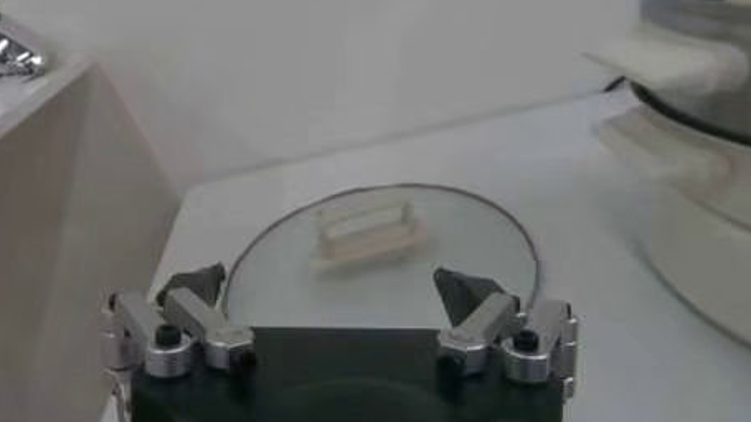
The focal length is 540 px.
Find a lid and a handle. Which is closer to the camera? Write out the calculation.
Lid: pixel (335, 269), depth ≈ 50.2 cm
Handle: pixel (674, 63), depth ≈ 28.3 cm
Compare the depths: 28.3 < 50.2
Answer: handle
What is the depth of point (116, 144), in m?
0.730
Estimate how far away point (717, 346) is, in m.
0.344
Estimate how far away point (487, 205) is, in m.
0.538
